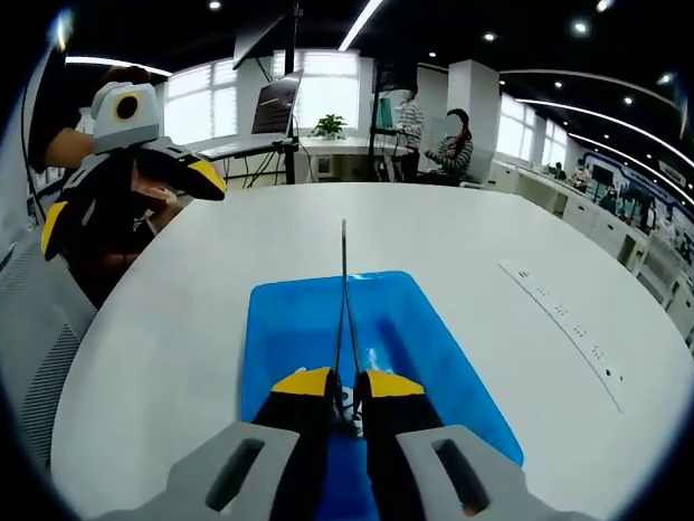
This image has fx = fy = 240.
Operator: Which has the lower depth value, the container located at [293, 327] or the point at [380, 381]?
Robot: point at [380, 381]
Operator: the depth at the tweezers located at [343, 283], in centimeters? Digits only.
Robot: 17.4
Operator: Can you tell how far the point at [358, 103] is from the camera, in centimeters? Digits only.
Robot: 359.3
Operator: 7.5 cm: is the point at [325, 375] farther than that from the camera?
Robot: Yes
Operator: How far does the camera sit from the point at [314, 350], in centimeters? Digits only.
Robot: 17.5
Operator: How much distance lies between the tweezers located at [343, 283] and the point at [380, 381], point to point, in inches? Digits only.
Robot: 3.5
